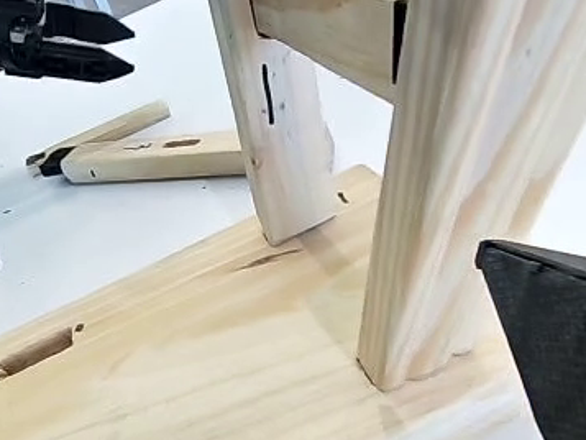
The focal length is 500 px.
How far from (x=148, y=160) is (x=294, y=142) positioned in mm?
174

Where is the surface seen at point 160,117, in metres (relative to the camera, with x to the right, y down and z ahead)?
(-0.124, -0.096, 0.456)

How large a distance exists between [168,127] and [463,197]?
1.205 feet

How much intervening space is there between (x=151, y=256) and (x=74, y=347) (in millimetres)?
95

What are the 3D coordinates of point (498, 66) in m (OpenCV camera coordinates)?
(0.036, -0.027, 0.095)

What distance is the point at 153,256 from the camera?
306 mm

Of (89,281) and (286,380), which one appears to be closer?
(286,380)

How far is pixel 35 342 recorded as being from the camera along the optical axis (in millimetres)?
224

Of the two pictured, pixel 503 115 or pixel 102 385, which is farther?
pixel 102 385

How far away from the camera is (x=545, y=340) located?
0.275 feet

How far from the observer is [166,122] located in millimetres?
453

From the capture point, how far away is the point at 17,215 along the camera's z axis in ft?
1.26

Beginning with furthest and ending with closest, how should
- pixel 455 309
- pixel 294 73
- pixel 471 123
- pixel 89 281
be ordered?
pixel 89 281
pixel 294 73
pixel 455 309
pixel 471 123

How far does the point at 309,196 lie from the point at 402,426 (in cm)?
11.1

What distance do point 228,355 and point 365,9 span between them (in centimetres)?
13.8

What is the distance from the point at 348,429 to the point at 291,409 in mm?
21

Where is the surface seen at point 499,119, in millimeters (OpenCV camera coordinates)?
(40, -20, 104)

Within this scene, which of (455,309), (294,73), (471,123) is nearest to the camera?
(471,123)

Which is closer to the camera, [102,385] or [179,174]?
[102,385]

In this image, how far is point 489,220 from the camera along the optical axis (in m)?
0.13

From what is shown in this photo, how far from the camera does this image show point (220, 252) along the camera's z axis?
0.825 ft

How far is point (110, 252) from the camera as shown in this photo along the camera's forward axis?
32.1cm

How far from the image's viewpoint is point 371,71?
0.13 metres
